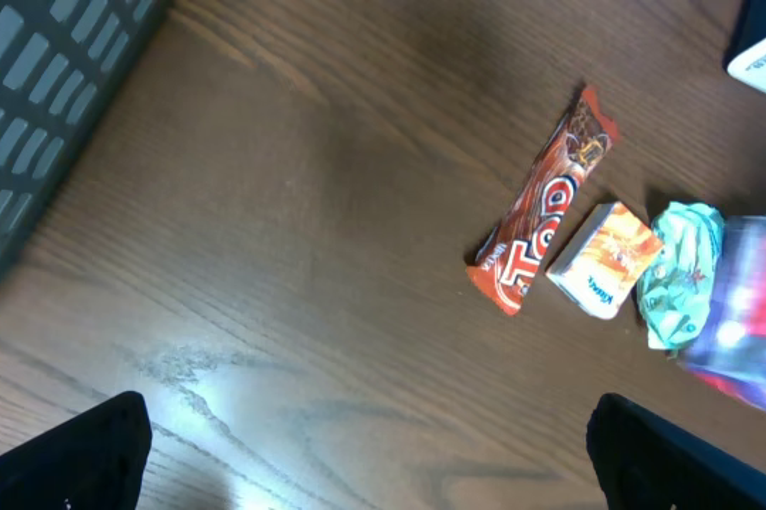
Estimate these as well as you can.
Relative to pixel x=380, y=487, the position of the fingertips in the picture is higher.
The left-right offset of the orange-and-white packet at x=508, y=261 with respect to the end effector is 0.100 m right.
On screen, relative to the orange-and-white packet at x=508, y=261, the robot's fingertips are lower.
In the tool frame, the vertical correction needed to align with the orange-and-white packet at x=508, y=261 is 0.076 m down.
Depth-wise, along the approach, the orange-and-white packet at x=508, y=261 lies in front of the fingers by 0.224 m.
